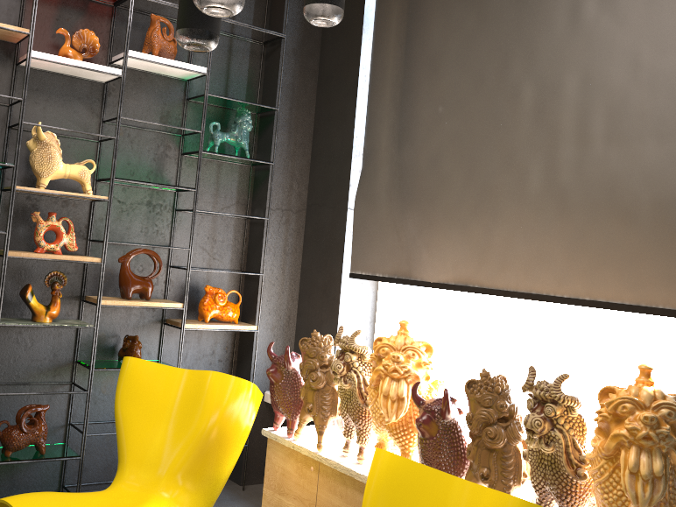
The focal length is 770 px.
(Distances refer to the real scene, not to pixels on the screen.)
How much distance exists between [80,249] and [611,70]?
287 cm

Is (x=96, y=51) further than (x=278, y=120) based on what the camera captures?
No

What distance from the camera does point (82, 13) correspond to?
4.19m

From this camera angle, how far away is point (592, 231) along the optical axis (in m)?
3.22

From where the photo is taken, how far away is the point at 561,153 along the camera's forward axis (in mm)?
3376

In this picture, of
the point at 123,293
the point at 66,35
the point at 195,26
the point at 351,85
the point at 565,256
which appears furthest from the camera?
the point at 351,85

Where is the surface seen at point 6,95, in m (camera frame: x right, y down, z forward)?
(-1.75, -0.84, 3.98)

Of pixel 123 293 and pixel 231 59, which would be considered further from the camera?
pixel 231 59

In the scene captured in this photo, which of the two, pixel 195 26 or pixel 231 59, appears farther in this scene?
pixel 231 59

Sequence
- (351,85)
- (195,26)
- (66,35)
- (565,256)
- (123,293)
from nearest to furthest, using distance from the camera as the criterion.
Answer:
1. (195,26)
2. (565,256)
3. (66,35)
4. (123,293)
5. (351,85)

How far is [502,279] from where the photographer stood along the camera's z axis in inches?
142

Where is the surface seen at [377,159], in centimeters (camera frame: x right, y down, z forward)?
(23, -53, 438)

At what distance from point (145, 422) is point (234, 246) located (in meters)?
1.68

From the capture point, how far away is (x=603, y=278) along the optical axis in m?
3.17

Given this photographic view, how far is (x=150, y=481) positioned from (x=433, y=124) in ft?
7.16

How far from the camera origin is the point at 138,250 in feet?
14.0

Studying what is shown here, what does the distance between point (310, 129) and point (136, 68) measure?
1158mm

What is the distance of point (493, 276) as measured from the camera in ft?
12.0

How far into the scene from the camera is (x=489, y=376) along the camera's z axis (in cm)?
281

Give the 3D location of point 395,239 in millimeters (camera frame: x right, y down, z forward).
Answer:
(310, -78, 4215)

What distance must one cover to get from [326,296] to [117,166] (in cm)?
144

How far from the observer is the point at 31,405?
4017 mm

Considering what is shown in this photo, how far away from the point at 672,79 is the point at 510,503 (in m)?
1.89
